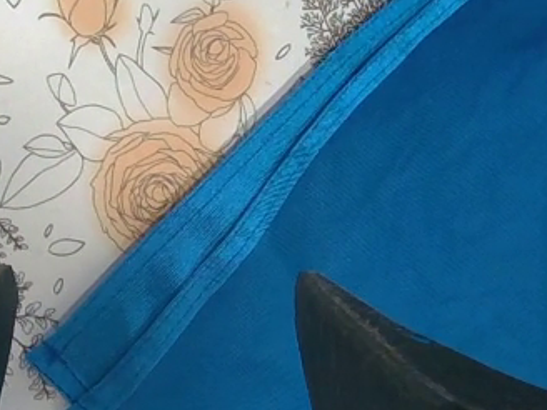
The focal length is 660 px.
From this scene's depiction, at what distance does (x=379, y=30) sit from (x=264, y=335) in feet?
0.325

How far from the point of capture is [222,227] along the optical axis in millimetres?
195

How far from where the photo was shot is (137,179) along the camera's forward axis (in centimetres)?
18.3

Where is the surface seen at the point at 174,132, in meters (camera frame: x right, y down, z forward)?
(-0.029, -0.021, 0.186)

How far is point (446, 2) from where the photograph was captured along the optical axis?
206 millimetres

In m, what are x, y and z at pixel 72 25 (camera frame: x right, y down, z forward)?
(-0.054, -0.048, 0.169)

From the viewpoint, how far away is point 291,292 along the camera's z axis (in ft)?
0.683

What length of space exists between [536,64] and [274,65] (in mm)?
92

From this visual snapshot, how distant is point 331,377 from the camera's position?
0.121m

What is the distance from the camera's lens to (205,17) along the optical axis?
185 mm

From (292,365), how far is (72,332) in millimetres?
72

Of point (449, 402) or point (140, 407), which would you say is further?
point (140, 407)

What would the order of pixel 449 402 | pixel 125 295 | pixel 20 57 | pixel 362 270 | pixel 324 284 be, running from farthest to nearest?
pixel 362 270 > pixel 125 295 > pixel 20 57 > pixel 324 284 > pixel 449 402

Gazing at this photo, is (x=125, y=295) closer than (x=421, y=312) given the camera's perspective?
Yes

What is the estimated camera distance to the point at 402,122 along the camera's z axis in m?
0.215

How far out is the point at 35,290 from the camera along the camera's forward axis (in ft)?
0.573

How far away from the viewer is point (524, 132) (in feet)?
0.773

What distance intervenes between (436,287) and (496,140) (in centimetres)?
5.2

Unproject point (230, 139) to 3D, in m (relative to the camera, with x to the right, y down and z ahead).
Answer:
(-0.013, -0.019, 0.194)

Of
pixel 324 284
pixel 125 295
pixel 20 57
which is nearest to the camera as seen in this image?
pixel 324 284

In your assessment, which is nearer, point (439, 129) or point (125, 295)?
point (125, 295)
